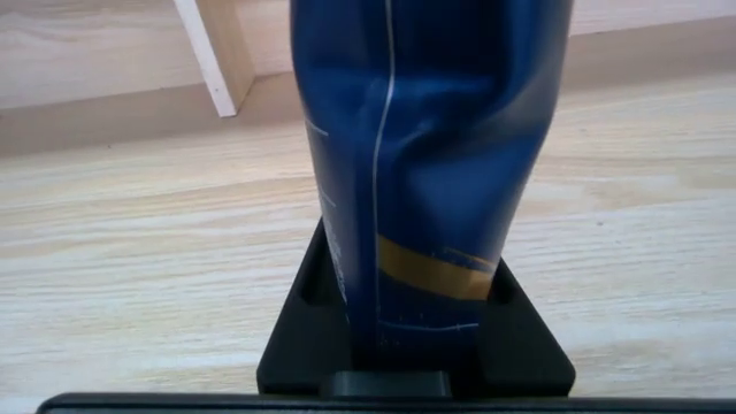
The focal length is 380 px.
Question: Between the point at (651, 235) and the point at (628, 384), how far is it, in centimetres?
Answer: roughly 9.2 centimetres

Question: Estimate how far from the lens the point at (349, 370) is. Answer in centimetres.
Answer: Close to 6.5 centimetres.

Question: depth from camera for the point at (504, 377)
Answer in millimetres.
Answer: 65 millimetres or so.

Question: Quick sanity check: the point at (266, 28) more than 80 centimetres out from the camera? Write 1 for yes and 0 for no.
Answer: 0

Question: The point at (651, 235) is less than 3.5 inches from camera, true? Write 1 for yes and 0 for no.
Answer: 0

